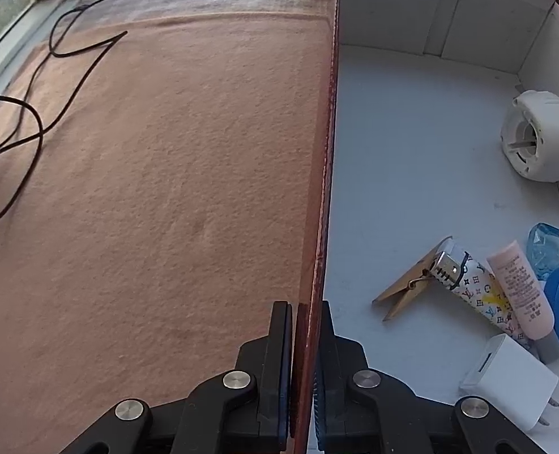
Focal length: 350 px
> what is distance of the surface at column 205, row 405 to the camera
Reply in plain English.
About 69 mm from the camera.
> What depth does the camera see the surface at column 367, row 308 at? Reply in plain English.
It's roughly 177 mm from the lens.
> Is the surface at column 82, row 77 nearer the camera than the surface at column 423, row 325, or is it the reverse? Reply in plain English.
The surface at column 423, row 325 sits closer.
